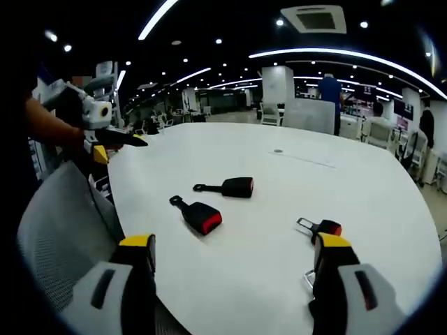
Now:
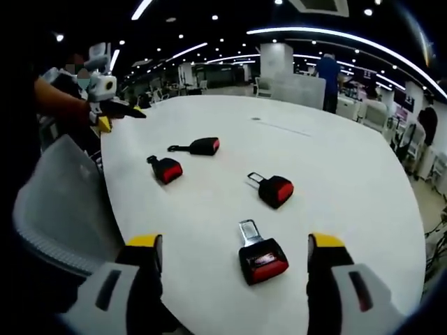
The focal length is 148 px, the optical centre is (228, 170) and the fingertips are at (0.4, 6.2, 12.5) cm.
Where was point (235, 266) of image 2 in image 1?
[306, 315]
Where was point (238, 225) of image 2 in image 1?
[303, 277]
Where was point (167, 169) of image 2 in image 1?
[207, 219]
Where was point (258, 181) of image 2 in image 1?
[309, 228]
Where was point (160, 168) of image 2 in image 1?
[194, 216]
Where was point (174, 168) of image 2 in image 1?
[214, 217]
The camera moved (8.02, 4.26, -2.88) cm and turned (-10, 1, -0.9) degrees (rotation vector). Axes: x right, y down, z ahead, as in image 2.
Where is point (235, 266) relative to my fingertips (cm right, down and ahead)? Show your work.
Match in image 1: (306, 315)
Lens distortion: too large to triangulate
Depth ≈ 15.5 cm
Right of the camera ≈ 0.9 cm
Down from the camera ≈ 11.9 cm
Offset = (right, down, depth) - fingertips = (0.9, 11.9, 15.5) - (0.4, 6.2, 12.5) = (0.5, 5.7, 3.0) cm
If I closed now, would that point be between the fingertips? no
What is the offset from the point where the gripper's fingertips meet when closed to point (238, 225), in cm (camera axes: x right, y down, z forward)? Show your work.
Match in image 1: (303, 277)
Lens distortion: too large to triangulate
Depth ≈ 20.7 cm
Right of the camera ≈ 1.5 cm
Down from the camera ≈ 8.1 cm
Offset = (right, down, depth) - fingertips = (1.5, 8.1, 20.7) - (0.4, 6.2, 12.5) = (1.1, 1.9, 8.2) cm
If I closed now, would that point be between the fingertips? no
